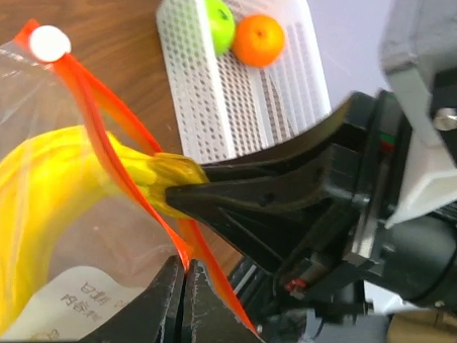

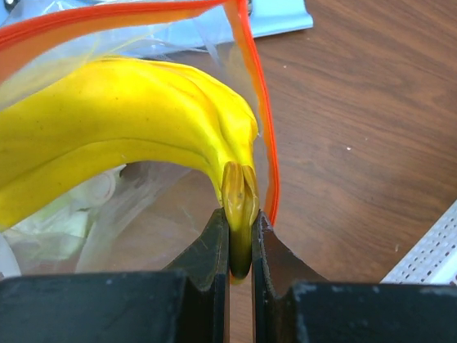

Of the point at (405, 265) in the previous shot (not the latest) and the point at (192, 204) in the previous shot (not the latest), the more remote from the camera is the point at (192, 204) in the previous shot (not the latest).
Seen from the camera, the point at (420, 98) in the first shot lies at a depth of 12cm.
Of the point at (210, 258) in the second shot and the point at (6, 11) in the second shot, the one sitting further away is the point at (6, 11) in the second shot.
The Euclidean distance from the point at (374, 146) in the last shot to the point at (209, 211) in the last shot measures 18cm.
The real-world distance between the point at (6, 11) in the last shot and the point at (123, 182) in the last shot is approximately 19cm.
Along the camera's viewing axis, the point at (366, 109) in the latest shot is 33cm out.
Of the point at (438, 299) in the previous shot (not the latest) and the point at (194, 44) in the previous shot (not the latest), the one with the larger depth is the point at (194, 44) in the previous shot (not the latest).
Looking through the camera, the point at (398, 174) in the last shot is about 33cm away.
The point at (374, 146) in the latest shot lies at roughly 33cm from the camera.
